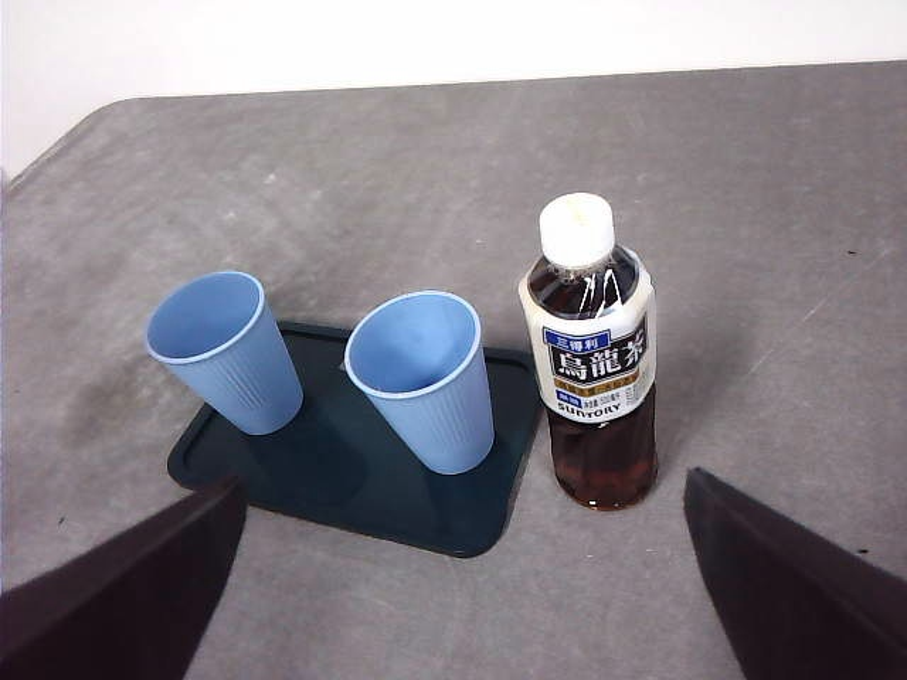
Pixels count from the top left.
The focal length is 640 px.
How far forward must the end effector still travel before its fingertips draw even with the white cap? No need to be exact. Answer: approximately 6 inches
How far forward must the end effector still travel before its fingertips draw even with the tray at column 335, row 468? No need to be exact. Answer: approximately 11 inches
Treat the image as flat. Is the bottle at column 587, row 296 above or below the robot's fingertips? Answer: above
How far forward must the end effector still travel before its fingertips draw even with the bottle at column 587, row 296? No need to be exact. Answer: approximately 6 inches
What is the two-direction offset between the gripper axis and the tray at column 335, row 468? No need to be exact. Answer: left 4 inches; down 7 inches
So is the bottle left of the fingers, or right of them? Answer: right
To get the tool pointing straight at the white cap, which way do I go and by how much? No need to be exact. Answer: right 2 inches; up 1 inch
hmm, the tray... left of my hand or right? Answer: left
